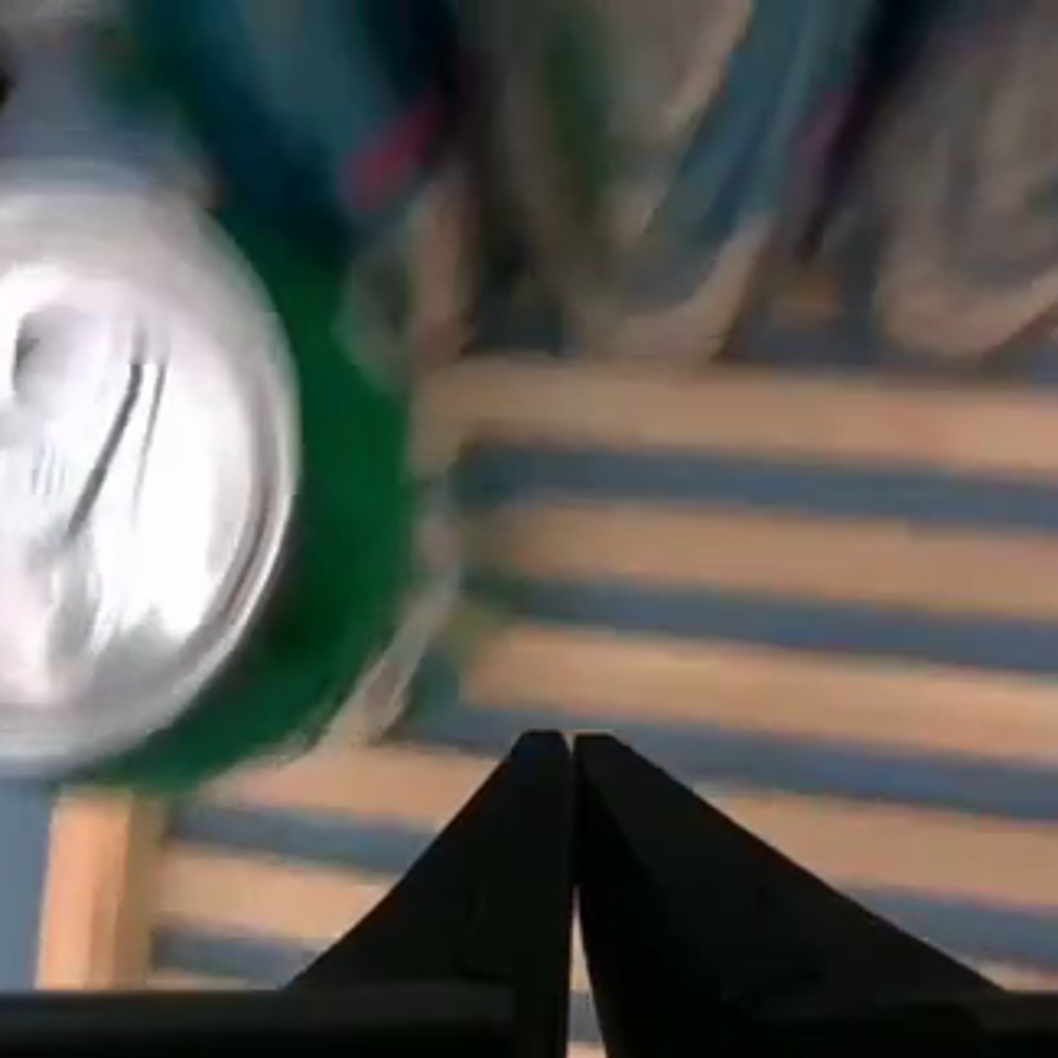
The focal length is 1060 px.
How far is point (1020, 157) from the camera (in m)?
0.124
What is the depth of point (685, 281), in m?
0.160
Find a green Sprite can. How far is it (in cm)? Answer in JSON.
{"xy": [115, 551], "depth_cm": 9.9}
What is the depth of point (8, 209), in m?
0.099
